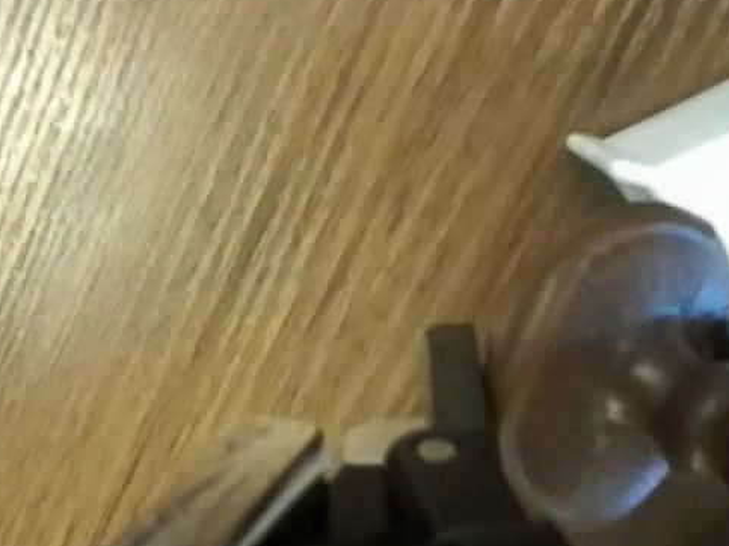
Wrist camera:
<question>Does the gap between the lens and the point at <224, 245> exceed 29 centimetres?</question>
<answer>No</answer>
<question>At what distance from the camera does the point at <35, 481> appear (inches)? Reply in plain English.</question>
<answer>From where the picture was taken, the point at <35, 481> is about 9.2 inches away.</answer>
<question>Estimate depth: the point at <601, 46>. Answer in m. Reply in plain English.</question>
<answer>From the lens, the point at <601, 46> is about 0.214 metres away.</answer>
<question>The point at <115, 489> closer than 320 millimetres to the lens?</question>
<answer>Yes</answer>
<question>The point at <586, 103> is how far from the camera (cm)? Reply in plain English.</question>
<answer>The camera is separated from the point at <586, 103> by 21.7 centimetres.</answer>
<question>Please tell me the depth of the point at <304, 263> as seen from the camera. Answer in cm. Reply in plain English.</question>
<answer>In camera coordinates, the point at <304, 263> has a depth of 22.4 centimetres.</answer>
